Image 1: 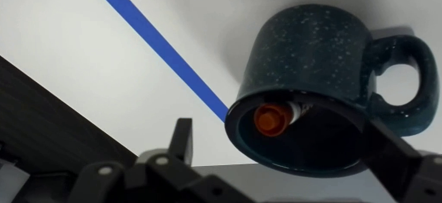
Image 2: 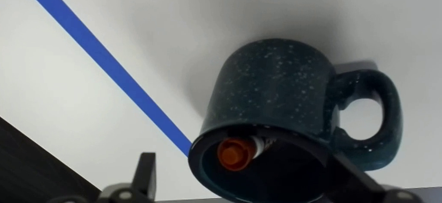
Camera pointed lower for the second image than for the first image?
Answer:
no
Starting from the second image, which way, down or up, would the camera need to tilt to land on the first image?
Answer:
down
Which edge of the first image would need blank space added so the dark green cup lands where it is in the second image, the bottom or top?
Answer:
top
